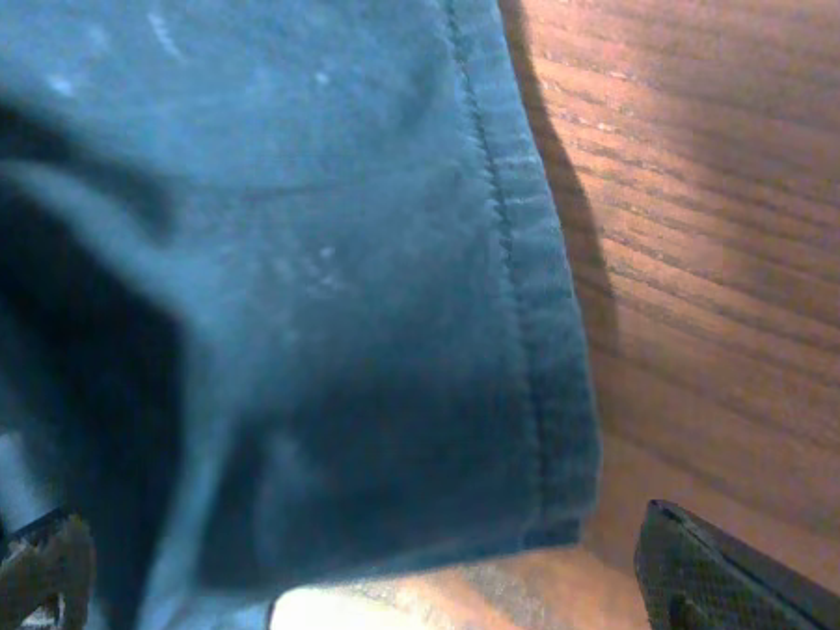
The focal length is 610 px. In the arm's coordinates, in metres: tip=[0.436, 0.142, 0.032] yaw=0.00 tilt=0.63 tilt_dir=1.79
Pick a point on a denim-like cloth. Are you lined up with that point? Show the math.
Denim-like cloth: at (172, 286)
Spot straight below the gripper: (388, 523)
Offset right in the picture ≈ -0.054 m
Offset up in the picture ≈ 0.056 m
Picture right, in the arm's axes = (cos(yaw), sin(yaw)) = (cos(0.00), sin(0.00)) = (1.000, 0.000)
Picture up, in the arm's axes = (-sin(yaw), cos(yaw)) = (0.000, 1.000)
Move = offset right × picture right + offset up × picture up = -0.054 × (1.000, 0.000) + 0.056 × (0.000, 1.000) = (-0.054, 0.056) m
New position = tip + move = (0.436, 0.142) + (-0.054, 0.056) = (0.382, 0.198) m
Distance to move = √((-0.054)² + 0.056²) = 0.078 m
Lined up (within 0.02 m)? 0.078 ≥ 0.02, so no
